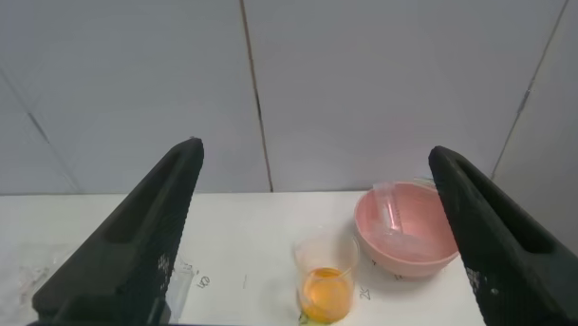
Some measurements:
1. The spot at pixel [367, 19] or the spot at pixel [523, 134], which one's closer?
The spot at pixel [367, 19].
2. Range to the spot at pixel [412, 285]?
0.423 m.
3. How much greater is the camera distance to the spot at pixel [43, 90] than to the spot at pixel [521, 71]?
0.070 m.
